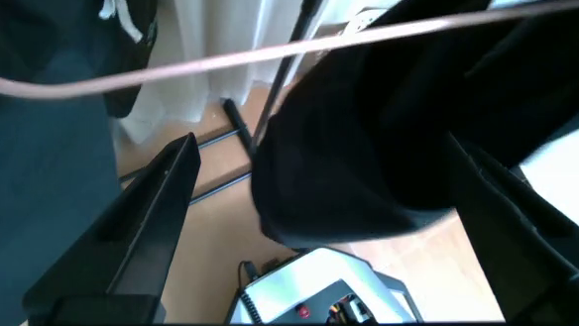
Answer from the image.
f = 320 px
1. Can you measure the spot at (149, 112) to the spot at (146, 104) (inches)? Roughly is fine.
Approximately 2 in
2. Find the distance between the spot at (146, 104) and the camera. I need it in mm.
Approximately 958 mm
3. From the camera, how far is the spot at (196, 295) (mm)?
Approximately 1015 mm
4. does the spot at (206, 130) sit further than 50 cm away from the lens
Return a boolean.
True
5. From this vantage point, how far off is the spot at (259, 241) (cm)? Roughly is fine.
Approximately 112 cm
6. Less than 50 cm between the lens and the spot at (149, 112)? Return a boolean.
False
